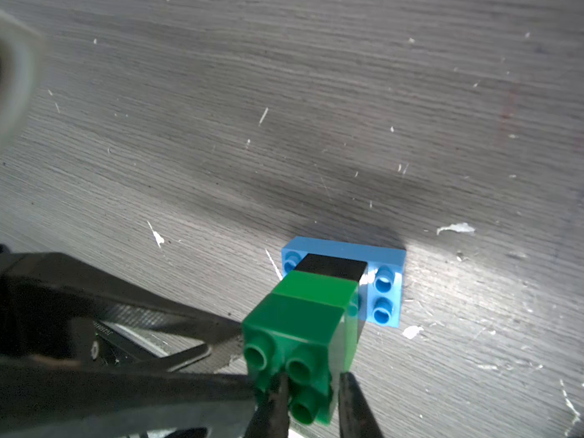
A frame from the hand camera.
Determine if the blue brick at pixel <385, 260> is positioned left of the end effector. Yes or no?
no
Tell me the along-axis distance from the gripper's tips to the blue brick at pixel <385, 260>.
5.0 centimeters
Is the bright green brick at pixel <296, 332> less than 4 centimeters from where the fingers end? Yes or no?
yes
